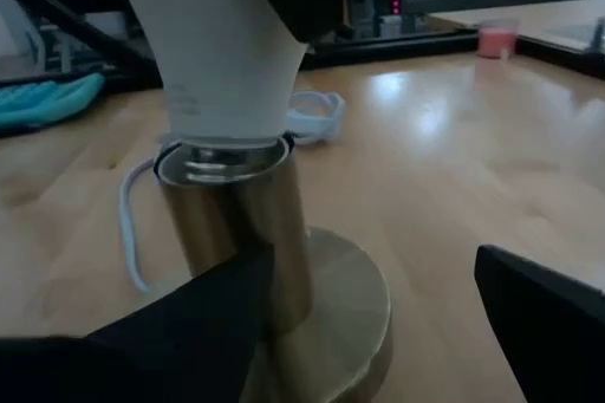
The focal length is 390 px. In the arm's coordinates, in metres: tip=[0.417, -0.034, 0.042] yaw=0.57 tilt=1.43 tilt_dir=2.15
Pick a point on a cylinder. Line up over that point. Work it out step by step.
Cylinder: pixel (229, 188)
Spot straight below the gripper: (376, 350)
Gap right in the picture ≈ -0.036 m
Gap up in the picture ≈ 0.000 m
Picture right, in the arm's axes = (cos(yaw), sin(yaw)) = (cos(0.57), sin(0.57)) = (0.842, 0.540)
Picture up, in the arm's axes = (-sin(yaw), cos(yaw)) = (-0.540, 0.842)
Move = gap right * picture right + gap up * picture up = -0.036 * (0.842, 0.540) + 0.000 * (-0.540, 0.842) = (-0.030, -0.019) m
New position = tip + move = (0.417, -0.034) + (-0.030, -0.019) = (0.387, -0.053) m
Length of the move = sqrt((-0.030)^2 + (-0.019)^2) = 0.036 m
Lined up already (within 0.02 m)? 0.036 >= 0.02, so no
